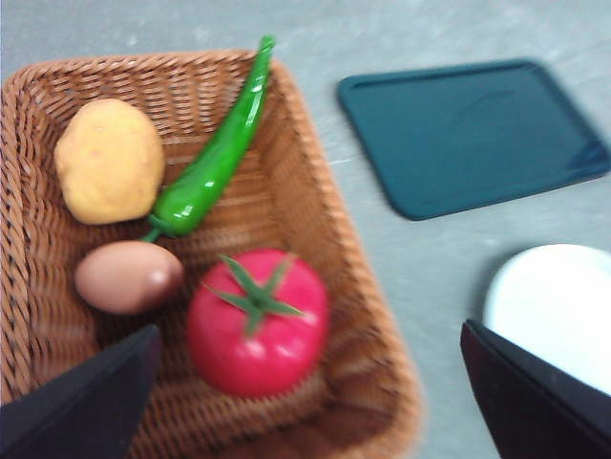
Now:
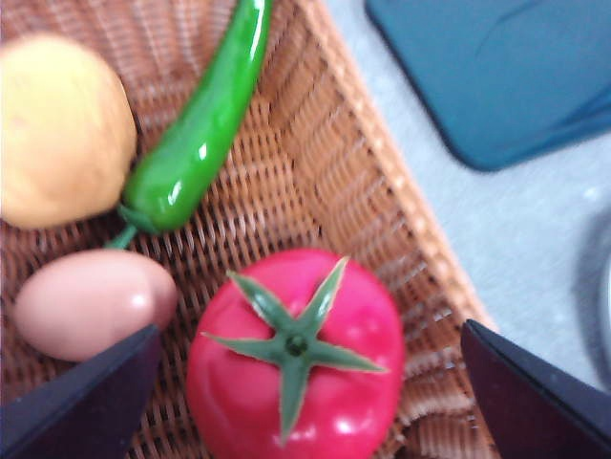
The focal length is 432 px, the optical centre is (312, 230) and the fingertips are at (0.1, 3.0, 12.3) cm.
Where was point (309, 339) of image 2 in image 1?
[266, 299]
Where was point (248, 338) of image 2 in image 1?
[229, 295]
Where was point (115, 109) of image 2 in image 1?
[154, 151]
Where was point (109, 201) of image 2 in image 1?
[144, 210]
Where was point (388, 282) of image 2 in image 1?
[327, 281]
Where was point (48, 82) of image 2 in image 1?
[115, 131]
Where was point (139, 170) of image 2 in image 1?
[166, 192]
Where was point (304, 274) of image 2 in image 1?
[267, 262]
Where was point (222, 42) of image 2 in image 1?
[230, 112]
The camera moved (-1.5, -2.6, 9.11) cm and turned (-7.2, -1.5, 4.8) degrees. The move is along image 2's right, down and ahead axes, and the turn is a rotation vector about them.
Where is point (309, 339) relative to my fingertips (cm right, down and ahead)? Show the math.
Same point in image 1: (266, 299)
Lens distortion: small
Without the rotation = (266, 299) rotated by (7.2, 1.5, -4.8) degrees = (281, 247)
Parallax in y = 247 - 339 = -92 px
Pixels from centre = 247 - 230 = 17 px
Depth = (focal length × move down - pixels from centre × move ahead) / parallax = (432 × (-2.6) - 17 × 9.11) / (-92) = (-1123.2 - 154.87) / (-92) = -1278.07 / (-92) = 13.9 cm
Right of the camera = (x - centre x) × depth / focal length = (309 - 312) × 13.9 / 432 = -0.1 cm
Down from the camera = (y - centre y) × depth / focal length = (339 - 230) × 13.9 / 432 = 3.5 cm
From the fingertips = (right, down, depth) - fingertips = (-0.1, 3.5, 13.9) - (0.1, 3.0, 12.3) = (-0.2, 0.5, 1.6) cm
Between the fingers? maybe
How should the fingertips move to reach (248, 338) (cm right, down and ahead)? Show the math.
Same point in image 1: (229, 295)
Lens distortion: small
Without the rotation = (229, 295) rotated by (7.2, 1.5, -4.8) degrees = (245, 246)
Parallax in y = 246 - 338 = -92 px
Pixels from centre = 246 - 230 = 16 px
Depth = (focal length × move down - pixels from centre × move ahead) / parallax = (432 × (-2.6) - 16 × 9.11) / (-92) = (-1123.2 - 145.76) / (-92) = -1268.96 / (-92) = 13.8 cm
Right of the camera = (x - centre x) × depth / focal length = (248 - 312) × 13.8 / 432 = -2.0 cm
Down from the camera = (y - centre y) × depth / focal length = (338 - 230) × 13.8 / 432 = 3.5 cm
From the fingertips = (right, down, depth) - fingertips = (-2.0, 3.5, 13.8) - (0.1, 3.0, 12.3) = (-2.1, 0.5, 1.5) cm
Between the fingers? maybe
